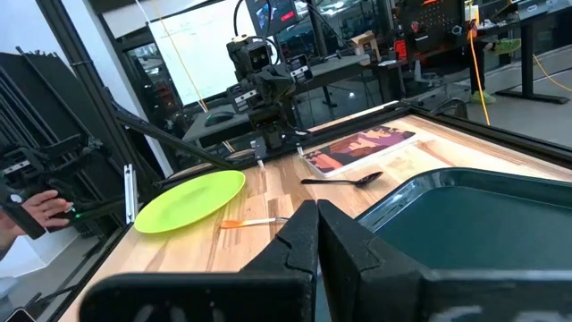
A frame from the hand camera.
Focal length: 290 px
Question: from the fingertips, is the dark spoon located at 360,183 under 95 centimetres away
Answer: Yep.

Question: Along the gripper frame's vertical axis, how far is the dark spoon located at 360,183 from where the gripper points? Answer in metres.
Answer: Go 0.155 metres down.

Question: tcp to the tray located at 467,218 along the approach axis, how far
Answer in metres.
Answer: 0.208 metres forward.

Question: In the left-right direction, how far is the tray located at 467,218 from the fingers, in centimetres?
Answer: 20.2 centimetres right, approximately.

